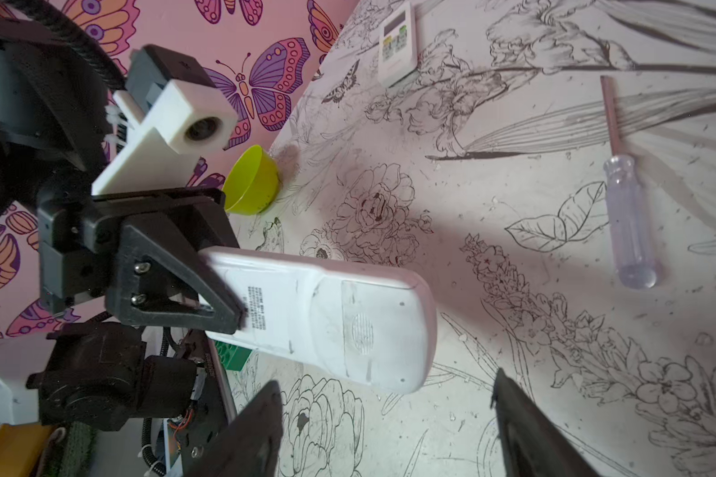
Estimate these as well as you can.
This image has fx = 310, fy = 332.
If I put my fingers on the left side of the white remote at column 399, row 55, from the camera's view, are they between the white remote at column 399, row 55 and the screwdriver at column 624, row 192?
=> no
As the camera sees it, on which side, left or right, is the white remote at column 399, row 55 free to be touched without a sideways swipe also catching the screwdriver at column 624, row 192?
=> left
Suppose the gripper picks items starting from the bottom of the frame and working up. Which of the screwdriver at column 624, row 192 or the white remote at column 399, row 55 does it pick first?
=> the screwdriver
